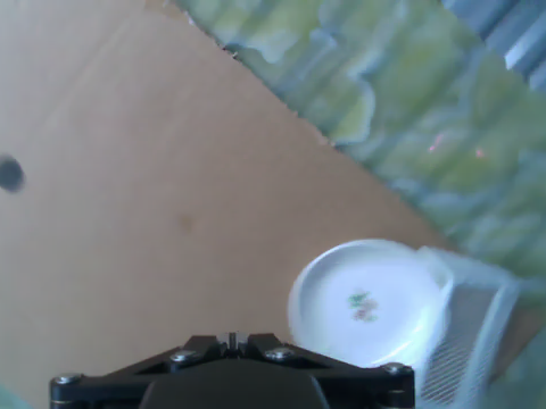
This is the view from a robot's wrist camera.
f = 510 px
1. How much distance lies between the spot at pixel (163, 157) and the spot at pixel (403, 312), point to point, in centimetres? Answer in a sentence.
The segment joining the spot at pixel (163, 157) and the spot at pixel (403, 312) has a length of 19.5 cm.
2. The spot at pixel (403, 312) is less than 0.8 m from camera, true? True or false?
True.
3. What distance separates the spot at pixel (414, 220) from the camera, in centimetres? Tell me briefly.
The spot at pixel (414, 220) sits 35.4 cm from the camera.
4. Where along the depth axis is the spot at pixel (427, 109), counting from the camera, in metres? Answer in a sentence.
From the viewpoint of this photo, the spot at pixel (427, 109) is 0.342 m away.
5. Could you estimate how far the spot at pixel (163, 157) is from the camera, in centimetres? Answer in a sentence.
The distance between the lens and the spot at pixel (163, 157) is 33.5 cm.
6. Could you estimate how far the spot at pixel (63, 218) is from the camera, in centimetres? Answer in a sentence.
The estimated depth of the spot at pixel (63, 218) from the camera is 34.2 cm.
